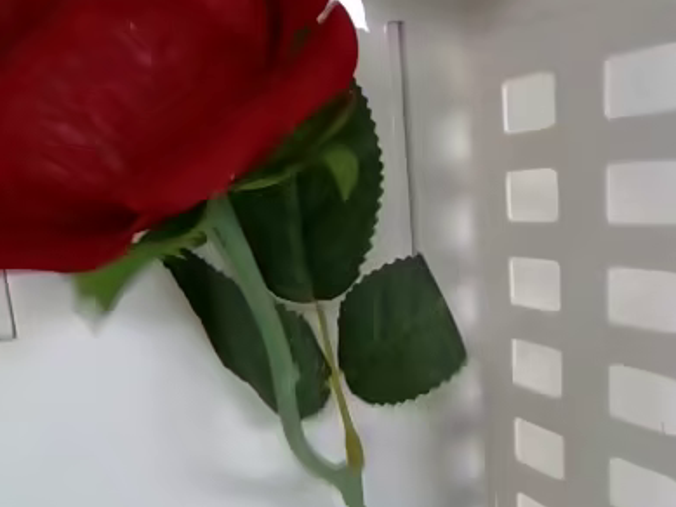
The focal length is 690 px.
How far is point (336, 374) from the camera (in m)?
0.197
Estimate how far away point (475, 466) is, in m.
0.222
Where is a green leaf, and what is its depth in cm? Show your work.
Position in the image: (397, 332)
Edges: (340, 362), (447, 308)
Size in the image = sqrt((447 - 340)**2 + (362 - 308)**2) = 120 px
Real size ~ 3.5 cm
Distance from the camera = focal length * real size / size in the image = 690 * 3.5 / 120 = 20.1 cm
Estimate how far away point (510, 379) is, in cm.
20.8
